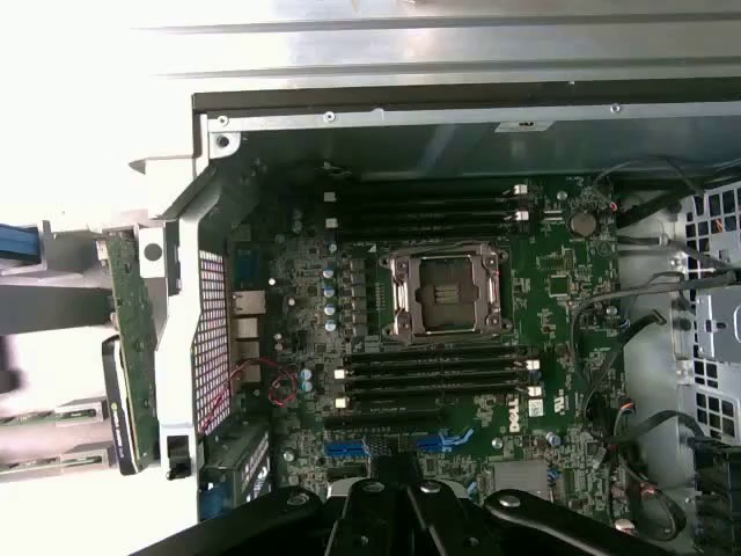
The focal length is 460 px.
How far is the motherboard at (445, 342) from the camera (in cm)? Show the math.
Actual span ≈ 26.2 cm
Opposite edges: (232, 334), (567, 347)
Span in pixels = √((567 − 232)² + (347 − 334)²) = 335 px
Depth = focal length × actual span / span in pixels = 460 × 26.2 / 335 = 36.0 cm
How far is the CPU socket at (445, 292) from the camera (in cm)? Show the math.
Actual span ≈ 8.3 cm
Opposite edges: (394, 295), (498, 290)
Span in pixels = √((498 − 394)² + (295 − 290)²) = 104 px
Depth = focal length × actual span / span in pixels = 460 × 8.3 / 104 = 36.7 cm
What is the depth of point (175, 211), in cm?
22.2
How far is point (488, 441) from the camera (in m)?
0.364
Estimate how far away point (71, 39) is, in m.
0.380
